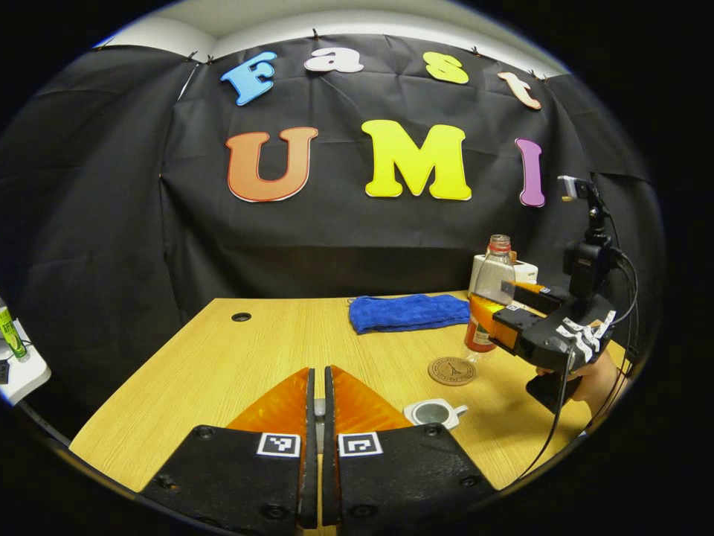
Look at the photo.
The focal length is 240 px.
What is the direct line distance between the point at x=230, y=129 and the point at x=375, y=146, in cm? 49.6 cm
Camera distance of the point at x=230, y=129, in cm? 59.7 cm
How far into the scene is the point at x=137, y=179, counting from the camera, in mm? 457 mm
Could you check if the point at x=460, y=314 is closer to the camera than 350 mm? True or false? false
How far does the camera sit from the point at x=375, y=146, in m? 0.641 m
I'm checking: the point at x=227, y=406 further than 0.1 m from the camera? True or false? true
